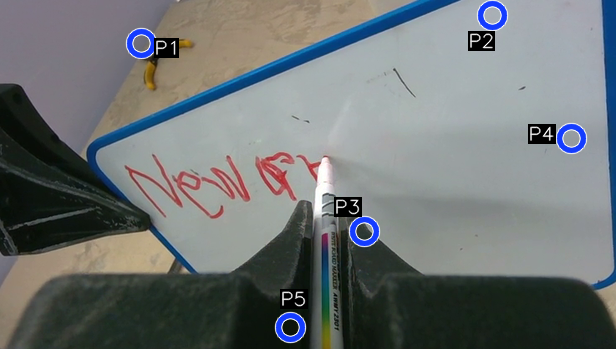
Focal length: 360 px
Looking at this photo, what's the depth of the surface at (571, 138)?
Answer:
In camera coordinates, the surface at (571, 138) has a depth of 0.168m.
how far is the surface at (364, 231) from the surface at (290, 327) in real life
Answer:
Going straight from the surface at (290, 327) to the surface at (364, 231) covers 0.051m.
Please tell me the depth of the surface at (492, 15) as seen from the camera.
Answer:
Along the camera's viewing axis, the surface at (492, 15) is 0.145m out.
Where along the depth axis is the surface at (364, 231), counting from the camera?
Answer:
Along the camera's viewing axis, the surface at (364, 231) is 0.108m out.
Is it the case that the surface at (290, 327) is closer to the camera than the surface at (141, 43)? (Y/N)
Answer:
Y
